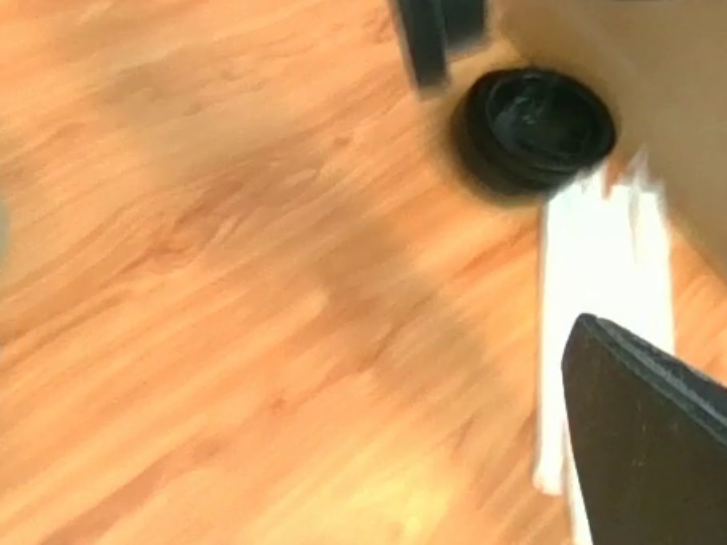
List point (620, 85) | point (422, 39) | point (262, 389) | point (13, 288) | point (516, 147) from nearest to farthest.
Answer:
point (422, 39) < point (13, 288) < point (262, 389) < point (516, 147) < point (620, 85)

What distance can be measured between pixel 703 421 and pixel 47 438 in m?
0.438

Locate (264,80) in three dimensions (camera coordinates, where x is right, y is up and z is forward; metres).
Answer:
(-0.064, 0.122, 0.650)

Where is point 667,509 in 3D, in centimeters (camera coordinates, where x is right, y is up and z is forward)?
(3.2, -2.5, 11.3)

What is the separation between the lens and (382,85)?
2.269ft

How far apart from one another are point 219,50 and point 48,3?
10.9 centimetres

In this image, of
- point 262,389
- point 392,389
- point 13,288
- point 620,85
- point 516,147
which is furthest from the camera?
point 620,85

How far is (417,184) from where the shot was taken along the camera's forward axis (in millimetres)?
667

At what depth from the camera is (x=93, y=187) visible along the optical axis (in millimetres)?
564

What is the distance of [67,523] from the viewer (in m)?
0.485

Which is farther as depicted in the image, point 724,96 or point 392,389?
point 724,96

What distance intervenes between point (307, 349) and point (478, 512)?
129mm

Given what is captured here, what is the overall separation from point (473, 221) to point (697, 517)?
0.572 metres

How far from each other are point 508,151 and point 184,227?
0.205 m

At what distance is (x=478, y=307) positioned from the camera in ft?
2.119

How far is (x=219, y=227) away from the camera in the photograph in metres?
0.590

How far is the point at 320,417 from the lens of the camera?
56.7 centimetres

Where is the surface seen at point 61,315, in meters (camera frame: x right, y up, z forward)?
(-0.156, -0.022, 0.525)

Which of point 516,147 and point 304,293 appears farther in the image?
point 516,147

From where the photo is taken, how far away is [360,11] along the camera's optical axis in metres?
0.711

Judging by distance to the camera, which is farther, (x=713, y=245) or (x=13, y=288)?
(x=713, y=245)

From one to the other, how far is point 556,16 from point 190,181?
0.997 feet

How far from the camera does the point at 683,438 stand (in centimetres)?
10.9
